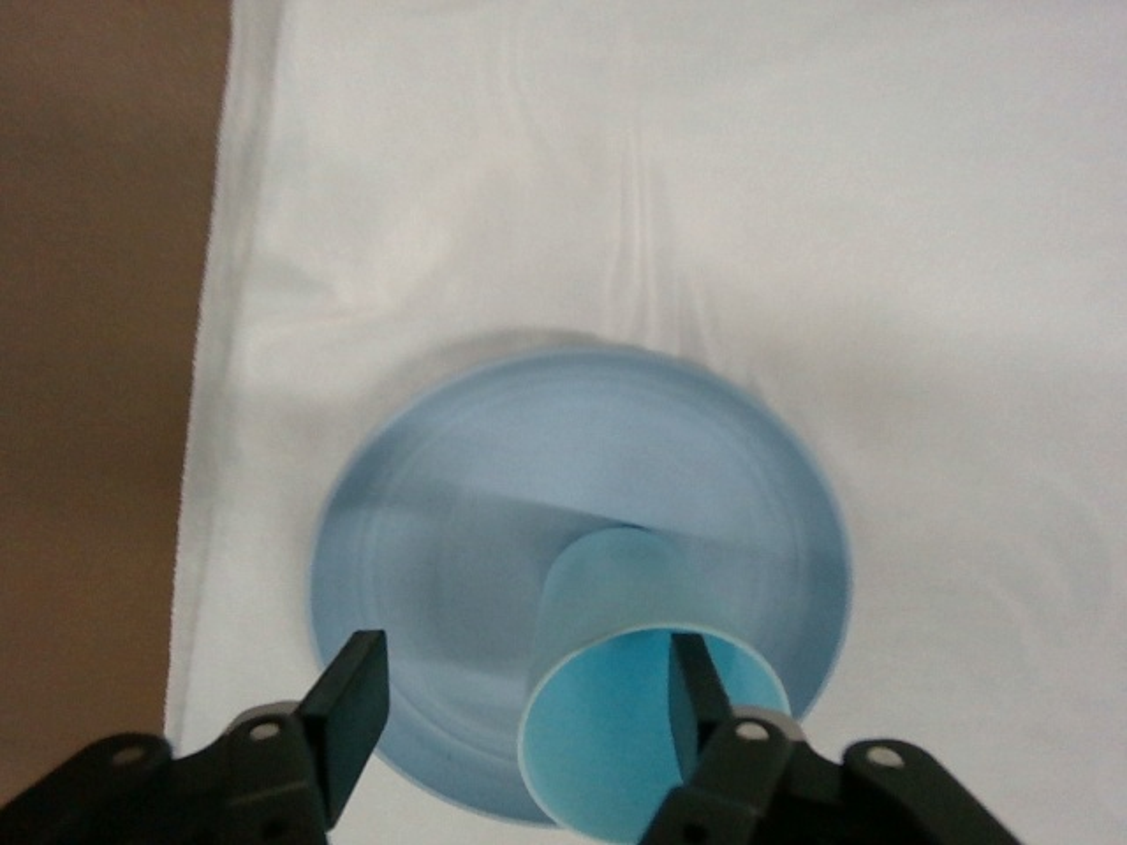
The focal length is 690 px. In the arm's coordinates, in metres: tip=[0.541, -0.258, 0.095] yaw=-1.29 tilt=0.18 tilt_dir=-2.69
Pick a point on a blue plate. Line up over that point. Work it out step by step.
Blue plate: pixel (456, 527)
Where the gripper would land: (527, 658)
Offset right in the image ≈ -0.028 m
Offset up in the image ≈ 0.002 m
Image right, in the arm's axes = (cos(yaw), sin(yaw)) = (cos(-1.29), sin(-1.29)) = (0.277, -0.961)
Image up, in the arm's axes = (-sin(yaw), cos(yaw)) = (0.961, 0.277)
Move = offset right * image right + offset up * image up = -0.028 * (0.277, -0.961) + 0.002 * (0.961, 0.277) = (-0.006, 0.027) m
Target = tip + move = (0.541, -0.258) + (-0.006, 0.027) = (0.535, -0.231) m
Distance to move = sqrt((-0.006)^2 + 0.027^2) = 0.028 m
Already lined up (within 0.02 m)? 0.028 >= 0.02, so no
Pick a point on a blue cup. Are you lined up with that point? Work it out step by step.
Blue cup: pixel (643, 696)
Where the gripper would land: (527, 658)
Offset right in the image ≈ 0.036 m
Offset up in the image ≈ -0.044 m
Image right, in the arm's axes = (cos(yaw), sin(yaw)) = (cos(-1.29), sin(-1.29)) = (0.277, -0.961)
Image up, in the arm's axes = (-sin(yaw), cos(yaw)) = (0.961, 0.277)
Move = offset right * image right + offset up * image up = 0.036 * (0.277, -0.961) + (-0.044) * (0.961, 0.277) = (-0.032, -0.047) m
Target = tip + move = (0.541, -0.258) + (-0.032, -0.047) = (0.509, -0.305) m
Distance to move = sqrt((-0.032)^2 + (-0.047)^2) = 0.057 m
Lined up (within 0.02 m)? 0.057 >= 0.02, so no
